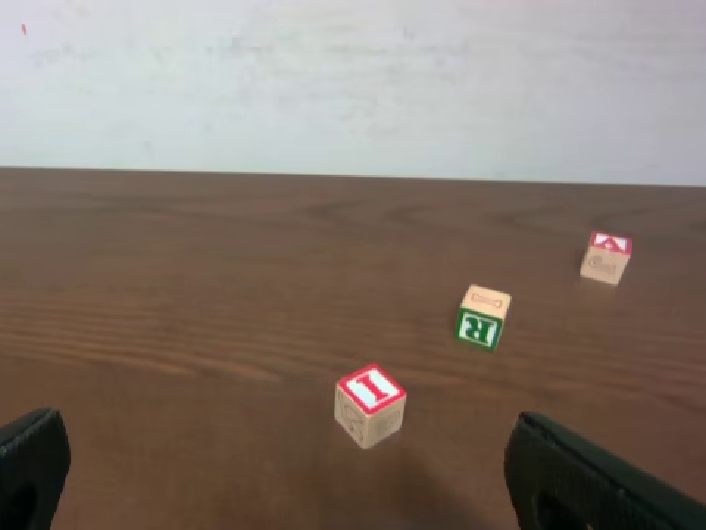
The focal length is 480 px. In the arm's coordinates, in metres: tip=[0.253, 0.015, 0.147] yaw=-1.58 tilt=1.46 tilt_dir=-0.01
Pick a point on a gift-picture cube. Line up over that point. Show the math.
Gift-picture cube: at (608, 249)
Spot straight below the gripper: below the image
Offset right in the image ≈ 0.267 m
Offset up in the image ≈ 0.272 m
Image right, in the arm's axes = (cos(yaw), sin(yaw)) = (cos(-1.58), sin(-1.58)) = (-0.009, -1.000)
Image up, in the arm's axes = (-sin(yaw), cos(yaw)) = (1.000, -0.009)
Move = offset right × image right + offset up × image up = 0.267 × (-0.009, -1.000) + 0.272 × (1.000, -0.009) = (0.270, -0.269) m
Target = tip + move = (0.253, 0.015) + (0.270, -0.269) = (0.523, -0.254) m
Length of the move = √(0.270² + (-0.269)²) = 0.381 m
Lined up to begin with (within 0.02 m)? 0.381 ≥ 0.02, so no
